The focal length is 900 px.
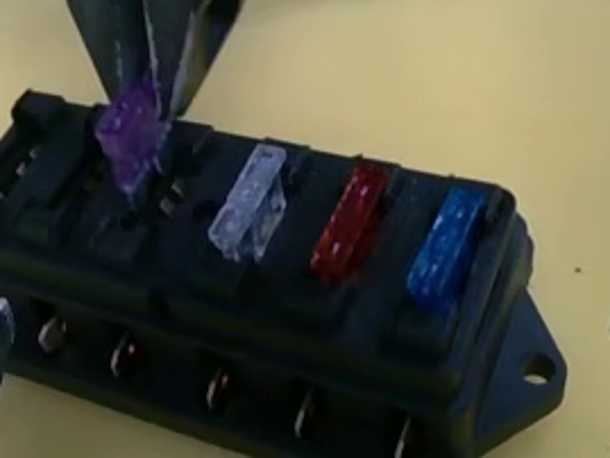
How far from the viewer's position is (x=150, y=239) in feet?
0.46

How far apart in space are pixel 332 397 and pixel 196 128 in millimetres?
51

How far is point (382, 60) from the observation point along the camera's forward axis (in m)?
0.20

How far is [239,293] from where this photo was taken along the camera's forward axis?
0.13m

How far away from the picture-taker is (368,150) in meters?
0.18

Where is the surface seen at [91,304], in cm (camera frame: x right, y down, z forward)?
(-3.5, 1.2, 14.3)

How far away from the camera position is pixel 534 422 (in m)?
0.15

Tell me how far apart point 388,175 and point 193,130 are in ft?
0.11

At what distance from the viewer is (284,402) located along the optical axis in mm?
144

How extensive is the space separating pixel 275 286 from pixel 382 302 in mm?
16

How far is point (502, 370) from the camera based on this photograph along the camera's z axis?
14.7 cm

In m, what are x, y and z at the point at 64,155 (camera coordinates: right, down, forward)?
(-0.041, -0.013, 0.151)

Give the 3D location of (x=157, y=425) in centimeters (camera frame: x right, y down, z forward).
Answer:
(-2.6, 3.4, 15.4)

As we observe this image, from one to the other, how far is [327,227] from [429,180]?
0.02m

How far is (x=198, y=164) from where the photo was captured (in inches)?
5.87

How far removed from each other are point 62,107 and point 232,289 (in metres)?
0.05

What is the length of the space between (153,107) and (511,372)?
0.07m

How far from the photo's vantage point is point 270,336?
0.434ft
